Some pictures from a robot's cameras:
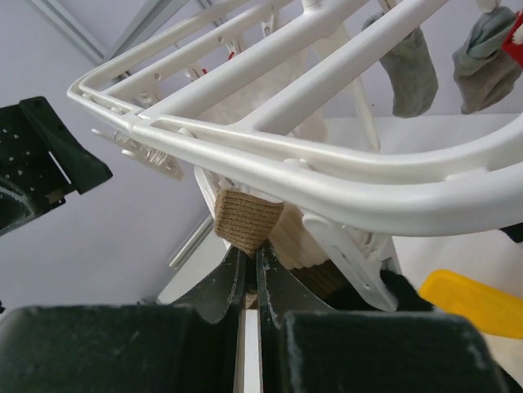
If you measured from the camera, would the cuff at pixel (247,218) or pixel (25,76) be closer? cuff at pixel (247,218)
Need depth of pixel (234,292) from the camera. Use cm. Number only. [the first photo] 8.6
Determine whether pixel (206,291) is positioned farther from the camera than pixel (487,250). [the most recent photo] No
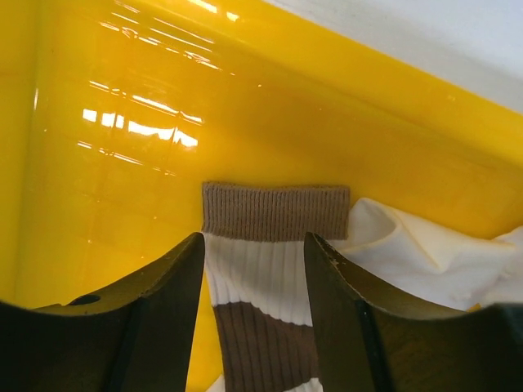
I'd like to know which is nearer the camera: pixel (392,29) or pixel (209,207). pixel (392,29)
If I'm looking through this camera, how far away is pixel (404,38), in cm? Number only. 12.8
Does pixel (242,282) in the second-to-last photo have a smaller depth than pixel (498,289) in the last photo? Yes
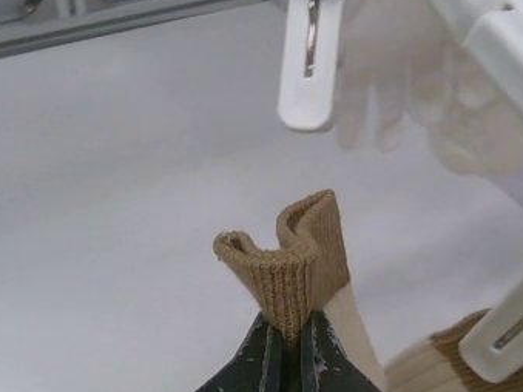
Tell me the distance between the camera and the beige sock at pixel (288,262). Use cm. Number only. 12.1
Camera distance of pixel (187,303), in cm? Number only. 56.4
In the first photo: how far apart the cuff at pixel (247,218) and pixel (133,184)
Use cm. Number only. 77.8
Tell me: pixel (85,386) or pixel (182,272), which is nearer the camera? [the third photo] pixel (85,386)
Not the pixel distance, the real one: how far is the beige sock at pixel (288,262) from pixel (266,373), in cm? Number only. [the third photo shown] 2.6
